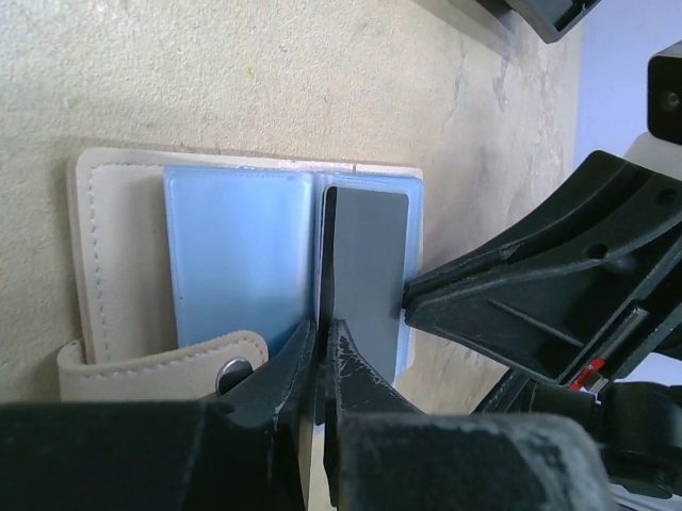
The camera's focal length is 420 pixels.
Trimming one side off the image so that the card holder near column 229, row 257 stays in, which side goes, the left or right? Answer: right
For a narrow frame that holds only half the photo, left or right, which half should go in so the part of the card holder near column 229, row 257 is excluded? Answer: right
